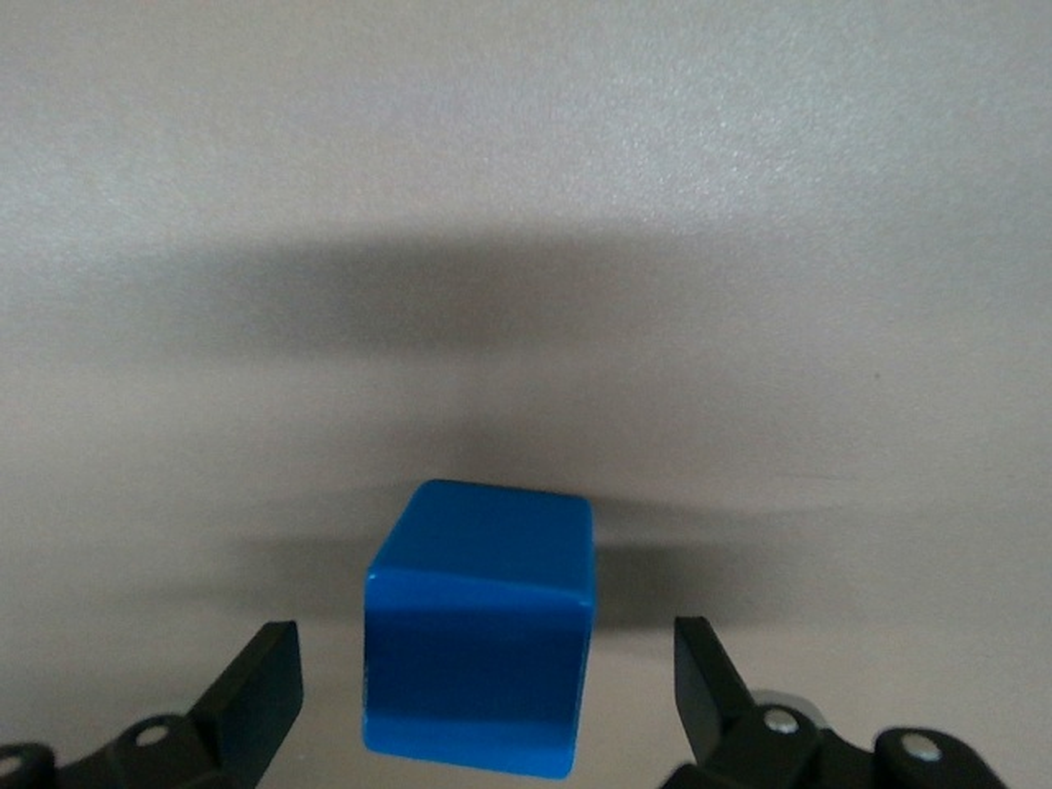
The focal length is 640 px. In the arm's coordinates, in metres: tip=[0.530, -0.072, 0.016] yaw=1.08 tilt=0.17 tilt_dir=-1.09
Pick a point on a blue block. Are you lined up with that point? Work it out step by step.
Blue block: pixel (480, 584)
Spot straight below the gripper: (488, 628)
Offset right in the image ≈ 0.003 m
Offset up in the image ≈ 0.026 m
Image right, in the arm's axes = (cos(yaw), sin(yaw)) = (cos(1.08), sin(1.08)) = (0.471, 0.882)
Image up, in the arm's axes = (-sin(yaw), cos(yaw)) = (-0.882, 0.471)
Move = offset right · image right + offset up · image up = 0.003 · (0.471, 0.882) + 0.026 · (-0.882, 0.471) = (-0.022, 0.015) m
New position = tip + move = (0.530, -0.072) + (-0.022, 0.015) = (0.508, -0.057) m
Distance to move = √((-0.022)² + 0.015²) = 0.027 m
Lined up (within 0.02 m)? 0.027 ≥ 0.02, so no
